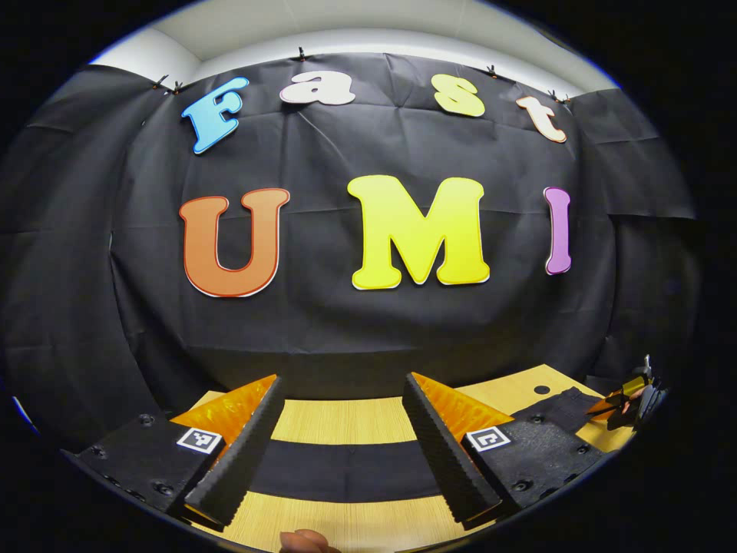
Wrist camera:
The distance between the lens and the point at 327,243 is 52 cm.
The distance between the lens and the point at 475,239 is 54 cm.
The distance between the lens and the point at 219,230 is 50 cm.
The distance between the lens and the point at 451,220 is 53 cm.
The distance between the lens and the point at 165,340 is 49 cm.
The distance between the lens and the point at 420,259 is 54 cm.
